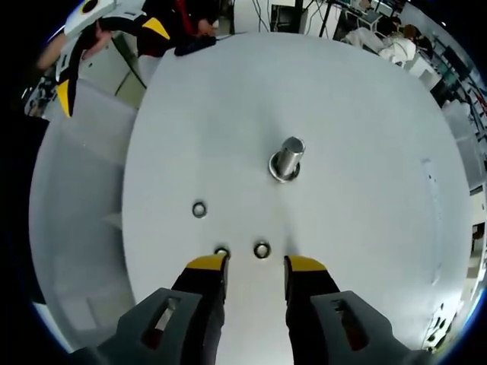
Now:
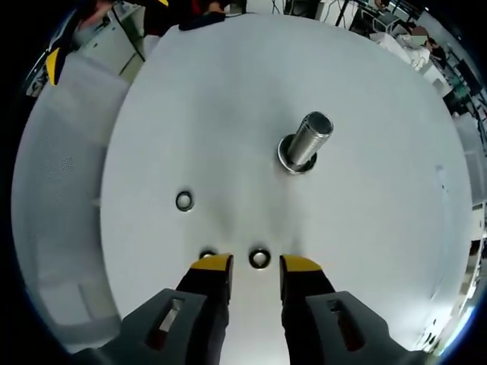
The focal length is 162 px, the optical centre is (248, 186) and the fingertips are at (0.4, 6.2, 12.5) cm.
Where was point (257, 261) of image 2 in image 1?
[260, 252]
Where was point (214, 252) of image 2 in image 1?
[226, 249]
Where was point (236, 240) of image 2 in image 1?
[243, 238]
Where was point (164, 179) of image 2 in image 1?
[180, 193]
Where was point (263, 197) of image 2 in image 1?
[261, 202]
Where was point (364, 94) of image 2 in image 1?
[345, 101]
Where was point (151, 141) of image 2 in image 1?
[164, 161]
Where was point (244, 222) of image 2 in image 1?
[248, 223]
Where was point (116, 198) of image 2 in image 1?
[136, 211]
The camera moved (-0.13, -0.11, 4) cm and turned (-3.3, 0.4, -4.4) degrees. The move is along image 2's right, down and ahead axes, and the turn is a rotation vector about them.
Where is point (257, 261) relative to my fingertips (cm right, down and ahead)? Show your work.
In image 1: (260, 252)
Lens distortion: small
With the camera's turn undone = (260, 252) rotated by (3.3, -0.4, 4.4) degrees = (254, 242)
Shift in y = 242 - 261 = -19 px
Pixels from centre = 242 - 186 = 56 px
Depth = (focal length × move down - pixels from centre × move ahead) / shift = (162 × (-0.11) - 56 × 4) / (-19) = (-17.82 - 224) / (-19) = -241.82 / (-19) = 12.7 cm
Right of the camera ≈ 0.8 cm
Down from the camera ≈ 6.3 cm
Offset = (right, down, depth) - fingertips = (0.8, 6.3, 12.7) - (0.4, 6.2, 12.5) = (0.4, 0.1, 0.2) cm
Between the fingers? yes
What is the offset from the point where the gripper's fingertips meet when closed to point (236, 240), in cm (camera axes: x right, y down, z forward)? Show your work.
In image 1: (243, 238)
Lens distortion: small
With the camera's turn undone = (243, 238) rotated by (3.3, -0.4, 4.4) degrees = (238, 227)
Shift in y = 227 - 240 = -13 px
Pixels from centre = 227 - 186 = 41 px
Depth = (focal length × move down - pixels from centre × move ahead) / shift = (162 × (-0.11) - 41 × 4) / (-13) = (-17.82 - 164) / (-13) = -181.82 / (-13) = 14.0 cm
Right of the camera ≈ -1.1 cm
Down from the camera ≈ 4.9 cm
Offset = (right, down, depth) - fingertips = (-1.1, 4.9, 14.0) - (0.4, 6.2, 12.5) = (-1.5, -1.3, 1.5) cm
Between the fingers? maybe
